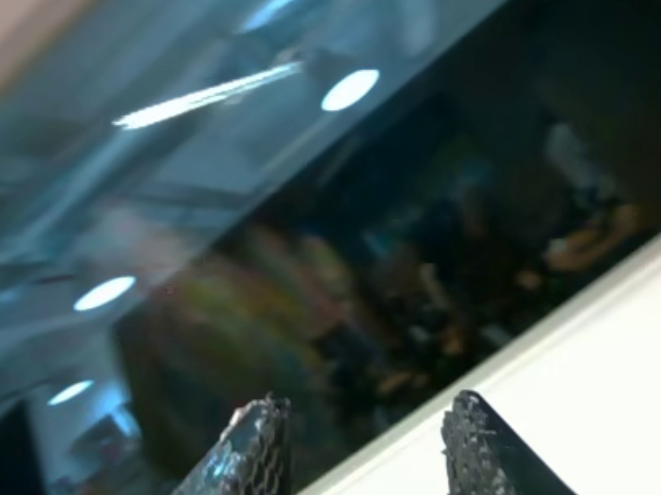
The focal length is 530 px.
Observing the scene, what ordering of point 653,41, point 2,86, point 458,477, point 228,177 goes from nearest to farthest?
point 458,477, point 2,86, point 653,41, point 228,177

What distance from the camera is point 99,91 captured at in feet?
5.65

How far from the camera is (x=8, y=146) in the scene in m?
1.71

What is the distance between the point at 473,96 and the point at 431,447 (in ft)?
4.38

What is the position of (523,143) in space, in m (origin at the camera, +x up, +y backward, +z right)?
(0.353, -1.759, 0.658)

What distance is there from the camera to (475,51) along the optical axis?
1.79m

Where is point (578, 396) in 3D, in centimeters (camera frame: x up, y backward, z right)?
(-22.4, -77.0, 37.3)

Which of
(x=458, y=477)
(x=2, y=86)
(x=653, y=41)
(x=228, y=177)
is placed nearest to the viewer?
(x=458, y=477)

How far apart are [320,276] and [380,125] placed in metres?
0.59

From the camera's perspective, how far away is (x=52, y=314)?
2105 mm

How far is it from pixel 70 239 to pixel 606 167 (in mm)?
1959

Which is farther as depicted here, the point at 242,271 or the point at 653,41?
the point at 242,271

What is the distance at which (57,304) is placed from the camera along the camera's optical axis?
2.10 m

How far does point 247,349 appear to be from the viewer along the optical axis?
202.0 cm

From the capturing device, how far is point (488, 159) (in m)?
1.80

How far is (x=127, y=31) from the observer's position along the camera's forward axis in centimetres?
166.1

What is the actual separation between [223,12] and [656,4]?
1.38 m

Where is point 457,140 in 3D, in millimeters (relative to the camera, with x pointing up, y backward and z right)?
(375, -1826, 445)

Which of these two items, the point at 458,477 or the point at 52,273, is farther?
the point at 52,273

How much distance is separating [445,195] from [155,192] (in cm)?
108.4

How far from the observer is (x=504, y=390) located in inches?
31.38

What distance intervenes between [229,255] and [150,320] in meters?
0.41

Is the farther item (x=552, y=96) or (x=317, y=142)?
(x=317, y=142)
